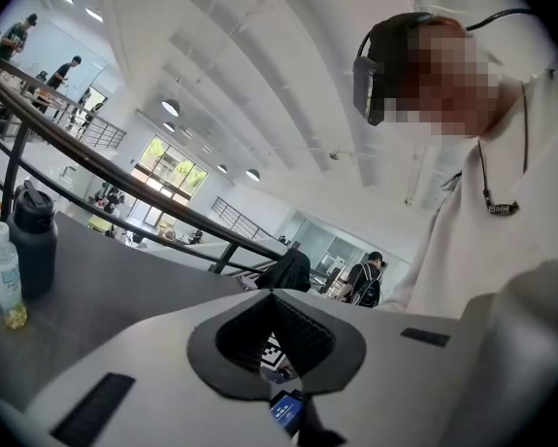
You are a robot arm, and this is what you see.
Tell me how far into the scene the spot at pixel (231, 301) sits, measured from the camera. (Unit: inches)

3.4 inches.

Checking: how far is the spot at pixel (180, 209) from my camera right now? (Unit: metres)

0.611 metres.

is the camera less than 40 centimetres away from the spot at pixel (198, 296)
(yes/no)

No.

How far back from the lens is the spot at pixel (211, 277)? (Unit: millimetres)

742 millimetres.

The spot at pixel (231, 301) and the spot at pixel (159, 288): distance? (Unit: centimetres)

56.1 centimetres.

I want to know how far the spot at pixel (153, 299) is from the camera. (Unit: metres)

0.365 metres.

